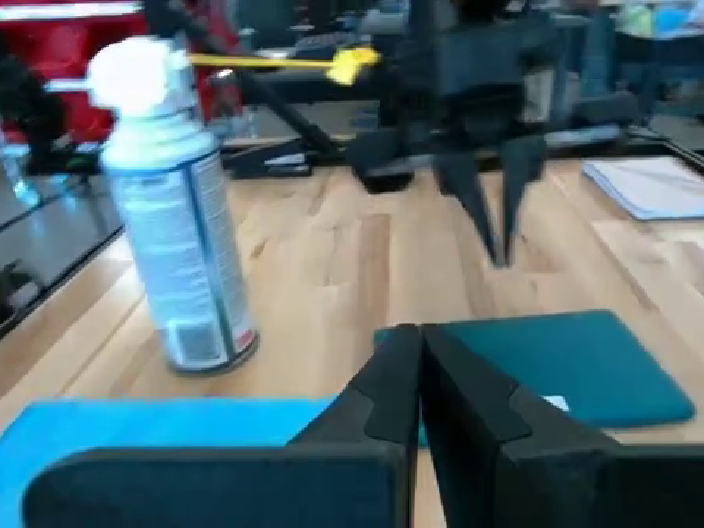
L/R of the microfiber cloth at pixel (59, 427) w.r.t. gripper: left
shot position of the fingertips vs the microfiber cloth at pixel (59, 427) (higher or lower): higher
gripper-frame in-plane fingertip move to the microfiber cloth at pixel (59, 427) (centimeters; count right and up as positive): (-21.8, -14.9)
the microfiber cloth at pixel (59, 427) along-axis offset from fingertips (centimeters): 15.1
